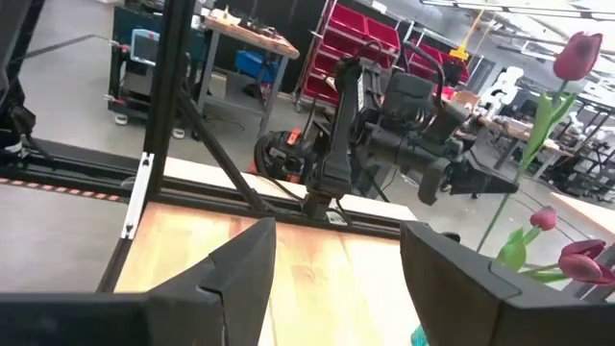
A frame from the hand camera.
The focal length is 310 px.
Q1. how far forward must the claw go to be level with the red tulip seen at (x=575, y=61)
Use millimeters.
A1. 239 mm

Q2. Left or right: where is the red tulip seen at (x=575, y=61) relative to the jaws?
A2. right

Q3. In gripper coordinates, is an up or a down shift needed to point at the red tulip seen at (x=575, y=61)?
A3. up

